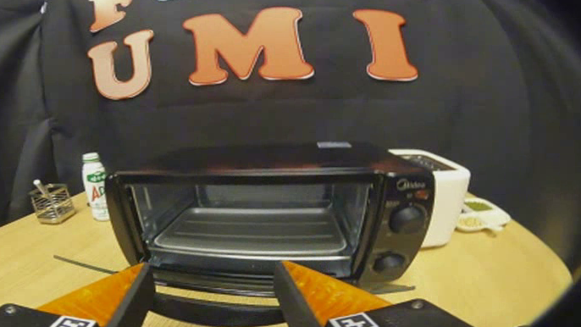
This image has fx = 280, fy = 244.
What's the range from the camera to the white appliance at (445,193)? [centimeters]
35.7 centimeters
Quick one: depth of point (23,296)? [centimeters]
21.1 centimeters
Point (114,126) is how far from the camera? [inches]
34.8 inches
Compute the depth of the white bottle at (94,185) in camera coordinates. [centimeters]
52.2 centimeters
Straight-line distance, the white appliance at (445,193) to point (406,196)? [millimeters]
147 millimeters
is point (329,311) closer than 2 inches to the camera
nope
